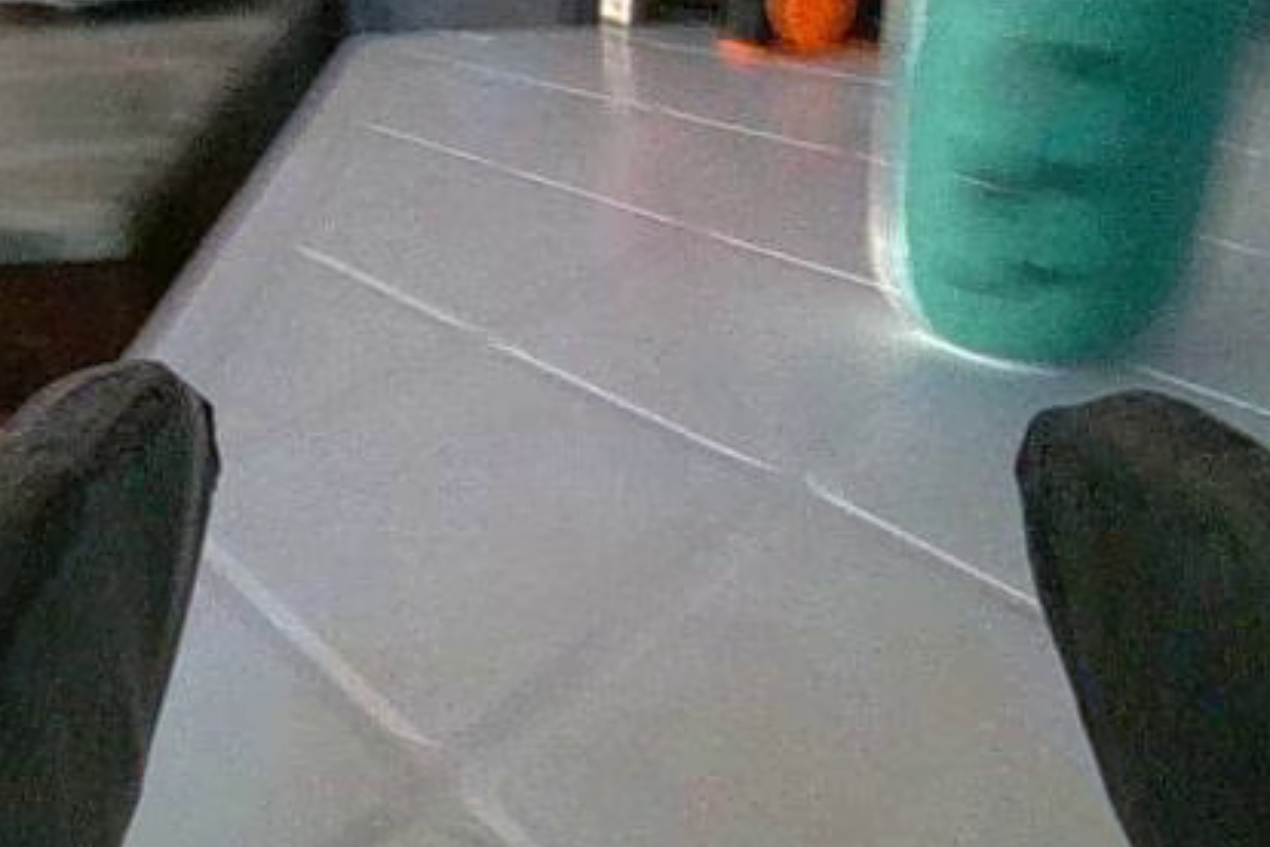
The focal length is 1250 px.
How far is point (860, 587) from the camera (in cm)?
23.1
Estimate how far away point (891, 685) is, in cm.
20.6
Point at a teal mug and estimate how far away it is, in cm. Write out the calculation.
Location: (1062, 69)
Opposite edges: (897, 84), (1204, 189)
Size in the image = sqrt((1204 - 897)**2 + (189 - 84)**2) = 324 px
Actual size ~ 7.4 cm
Distance from the camera = focal length * actual size / size in the image = 1250 * 7.4 / 324 = 28.5 cm
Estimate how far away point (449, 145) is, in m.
0.52
